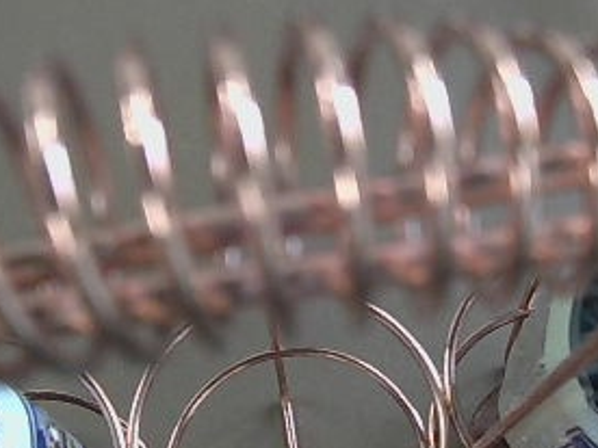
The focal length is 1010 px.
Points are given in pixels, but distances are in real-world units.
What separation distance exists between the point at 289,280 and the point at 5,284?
1.7 centimetres

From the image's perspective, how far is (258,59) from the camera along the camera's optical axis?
0.46m

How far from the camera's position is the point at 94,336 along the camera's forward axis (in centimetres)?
6.4

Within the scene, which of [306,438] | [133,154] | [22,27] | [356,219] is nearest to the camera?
[356,219]

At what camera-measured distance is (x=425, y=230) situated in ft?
0.21

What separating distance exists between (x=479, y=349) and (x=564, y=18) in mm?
165

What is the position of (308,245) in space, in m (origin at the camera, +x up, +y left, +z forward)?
(-0.001, -0.001, 0.067)

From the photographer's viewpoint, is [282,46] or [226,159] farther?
[282,46]

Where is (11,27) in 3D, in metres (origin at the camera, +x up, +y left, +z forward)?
(0.089, 0.129, 0.468)

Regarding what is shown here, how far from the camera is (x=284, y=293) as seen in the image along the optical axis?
0.217 feet

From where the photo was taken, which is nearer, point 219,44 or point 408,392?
point 408,392

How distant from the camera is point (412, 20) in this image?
463mm

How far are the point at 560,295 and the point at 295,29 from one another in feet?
0.90

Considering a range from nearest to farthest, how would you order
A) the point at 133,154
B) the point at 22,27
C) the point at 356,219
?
the point at 356,219, the point at 133,154, the point at 22,27

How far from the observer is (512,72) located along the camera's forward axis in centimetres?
6.2

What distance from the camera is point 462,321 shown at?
0.40 metres

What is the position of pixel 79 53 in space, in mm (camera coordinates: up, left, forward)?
(76, 98, 460)

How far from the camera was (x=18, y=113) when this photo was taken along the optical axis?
0.45m

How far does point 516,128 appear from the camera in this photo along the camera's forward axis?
0.204 feet

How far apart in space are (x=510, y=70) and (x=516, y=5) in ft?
1.39

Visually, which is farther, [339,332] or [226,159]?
[339,332]

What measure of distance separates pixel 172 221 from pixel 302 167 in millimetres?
362
